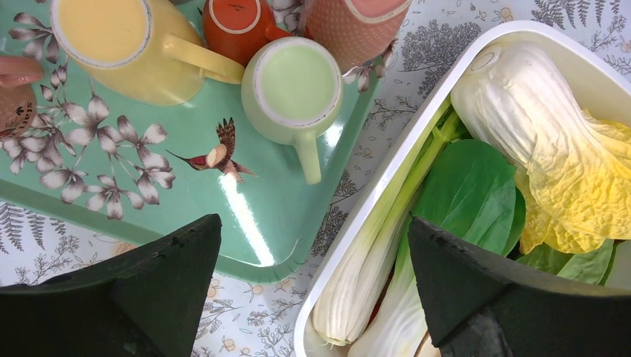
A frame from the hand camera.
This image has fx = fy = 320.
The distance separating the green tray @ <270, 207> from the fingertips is 174 mm.
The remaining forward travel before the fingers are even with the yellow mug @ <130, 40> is 104 mm.
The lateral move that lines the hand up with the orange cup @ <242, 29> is 55 mm to the left.
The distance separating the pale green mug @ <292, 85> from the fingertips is 100 mm.
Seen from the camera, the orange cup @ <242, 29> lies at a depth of 240 mm.
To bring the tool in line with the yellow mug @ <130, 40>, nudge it left.
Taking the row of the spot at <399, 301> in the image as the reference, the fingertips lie above it.
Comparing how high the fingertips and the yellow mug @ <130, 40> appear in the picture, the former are lower.
